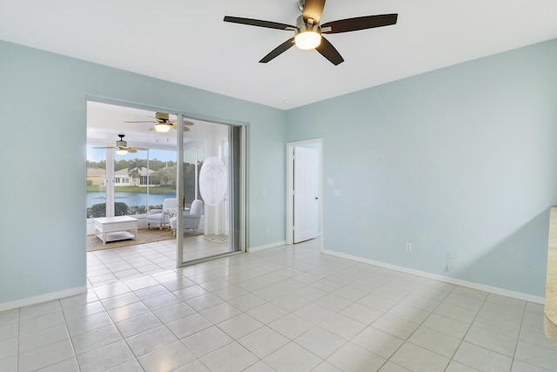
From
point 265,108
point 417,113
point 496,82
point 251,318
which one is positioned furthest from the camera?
point 265,108

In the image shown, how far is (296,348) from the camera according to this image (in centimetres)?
217

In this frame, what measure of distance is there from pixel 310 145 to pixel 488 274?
391cm

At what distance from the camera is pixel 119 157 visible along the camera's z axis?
743 cm

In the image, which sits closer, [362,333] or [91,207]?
[362,333]

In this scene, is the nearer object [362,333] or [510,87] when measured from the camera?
[362,333]

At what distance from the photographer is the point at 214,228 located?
4766 mm

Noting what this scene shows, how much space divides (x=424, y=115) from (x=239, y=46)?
263 cm

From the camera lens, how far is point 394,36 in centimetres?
271

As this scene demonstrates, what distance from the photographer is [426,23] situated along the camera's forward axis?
249 centimetres

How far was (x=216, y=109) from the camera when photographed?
4.53 m

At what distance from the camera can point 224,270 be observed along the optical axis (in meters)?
4.02

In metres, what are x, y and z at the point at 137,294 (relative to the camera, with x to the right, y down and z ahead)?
(-1.69, 1.30, 3.21)

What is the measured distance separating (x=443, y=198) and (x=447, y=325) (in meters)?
1.66

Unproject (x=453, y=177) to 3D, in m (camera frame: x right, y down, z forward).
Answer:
(2.28, -0.11, 3.46)

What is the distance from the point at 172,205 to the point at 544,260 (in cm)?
751

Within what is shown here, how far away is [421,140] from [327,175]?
5.44ft

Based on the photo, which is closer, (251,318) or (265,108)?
(251,318)

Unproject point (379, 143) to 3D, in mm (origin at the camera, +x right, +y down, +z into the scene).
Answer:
(1593, -670, 4195)

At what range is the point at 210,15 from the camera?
2398mm

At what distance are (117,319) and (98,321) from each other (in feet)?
0.54

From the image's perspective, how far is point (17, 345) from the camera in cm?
220

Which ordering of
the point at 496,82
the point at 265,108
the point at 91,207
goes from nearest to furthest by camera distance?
1. the point at 496,82
2. the point at 265,108
3. the point at 91,207
